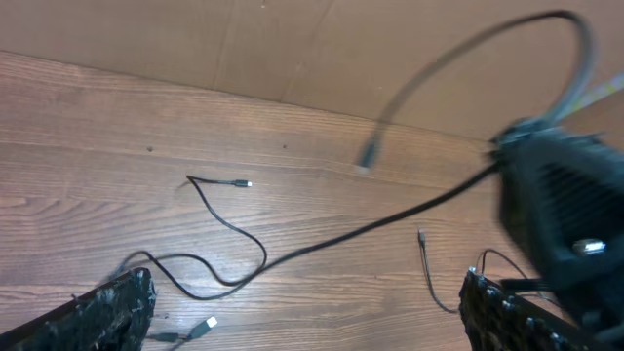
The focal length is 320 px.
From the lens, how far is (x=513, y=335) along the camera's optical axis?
0.073 m

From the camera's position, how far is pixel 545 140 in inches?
4.86

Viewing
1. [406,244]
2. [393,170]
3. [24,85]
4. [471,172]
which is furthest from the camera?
[471,172]

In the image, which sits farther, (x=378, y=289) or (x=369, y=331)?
(x=378, y=289)

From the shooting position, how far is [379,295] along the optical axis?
63.0 centimetres

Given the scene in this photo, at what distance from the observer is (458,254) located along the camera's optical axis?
0.754 meters

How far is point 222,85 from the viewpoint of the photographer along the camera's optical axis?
65.3 cm

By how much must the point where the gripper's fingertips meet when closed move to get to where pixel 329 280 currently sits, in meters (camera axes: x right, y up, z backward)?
(0.031, -0.164, -0.505)

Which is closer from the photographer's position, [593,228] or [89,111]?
[593,228]

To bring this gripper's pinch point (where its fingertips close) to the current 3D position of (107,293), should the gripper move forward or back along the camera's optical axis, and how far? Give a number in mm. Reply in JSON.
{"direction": "back", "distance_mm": 21}

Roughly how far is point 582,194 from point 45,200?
2.030ft

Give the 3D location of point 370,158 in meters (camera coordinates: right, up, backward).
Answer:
(0.138, 0.042, -0.761)

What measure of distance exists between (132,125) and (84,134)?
0.242ft

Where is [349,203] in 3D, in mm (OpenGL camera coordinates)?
(78, -59, -686)

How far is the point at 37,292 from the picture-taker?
42.8cm

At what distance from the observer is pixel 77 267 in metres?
0.456

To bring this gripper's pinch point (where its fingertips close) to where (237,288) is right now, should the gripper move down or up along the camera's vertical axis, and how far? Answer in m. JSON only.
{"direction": "down", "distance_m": 0.155}

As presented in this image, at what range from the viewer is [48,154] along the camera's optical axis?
1.628 feet

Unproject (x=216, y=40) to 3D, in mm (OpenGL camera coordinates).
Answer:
(-168, 237, -550)

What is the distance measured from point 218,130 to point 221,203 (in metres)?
0.153

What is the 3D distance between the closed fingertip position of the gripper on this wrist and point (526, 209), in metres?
0.102

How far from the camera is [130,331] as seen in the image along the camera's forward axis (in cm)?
8.3

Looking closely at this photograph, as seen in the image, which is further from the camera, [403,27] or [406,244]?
[406,244]

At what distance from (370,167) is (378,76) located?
20.7cm

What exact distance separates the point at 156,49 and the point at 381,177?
0.532 m

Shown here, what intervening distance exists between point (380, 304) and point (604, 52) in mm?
691

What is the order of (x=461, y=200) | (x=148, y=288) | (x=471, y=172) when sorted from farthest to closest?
(x=471, y=172) → (x=461, y=200) → (x=148, y=288)
